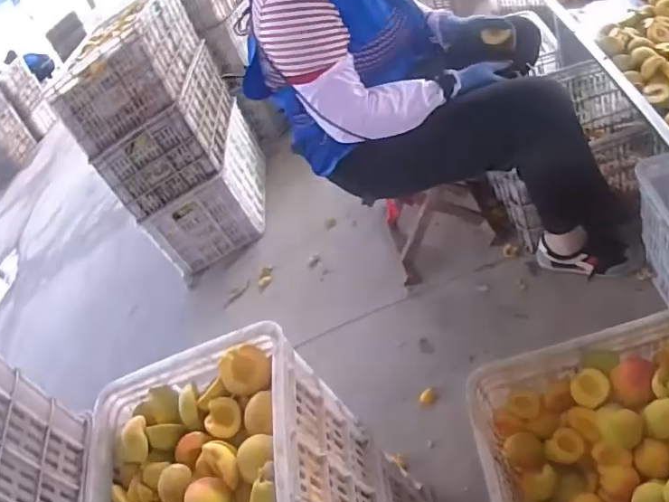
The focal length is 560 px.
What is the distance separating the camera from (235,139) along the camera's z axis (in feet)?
6.042

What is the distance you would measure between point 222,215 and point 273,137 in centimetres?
50.0

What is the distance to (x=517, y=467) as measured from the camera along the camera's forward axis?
2.699 feet

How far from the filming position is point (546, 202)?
1075mm

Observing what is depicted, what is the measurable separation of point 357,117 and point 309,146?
0.761ft

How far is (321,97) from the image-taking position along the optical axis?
0.919 meters

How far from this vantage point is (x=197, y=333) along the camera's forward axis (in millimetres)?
1875

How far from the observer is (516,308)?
1225 millimetres

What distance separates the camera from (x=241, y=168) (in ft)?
5.963

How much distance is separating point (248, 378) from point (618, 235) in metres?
0.847

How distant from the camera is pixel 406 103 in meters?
0.981

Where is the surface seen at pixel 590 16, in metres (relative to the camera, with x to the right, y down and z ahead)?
(0.574, -0.612, 1.203)

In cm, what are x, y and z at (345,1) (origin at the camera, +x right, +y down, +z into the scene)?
(-1.8, -42.6, 90.6)

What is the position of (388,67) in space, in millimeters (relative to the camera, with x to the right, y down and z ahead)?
(79, -340, 1010)

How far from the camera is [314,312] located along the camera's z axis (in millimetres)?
1494

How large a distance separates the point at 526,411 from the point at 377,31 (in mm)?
717
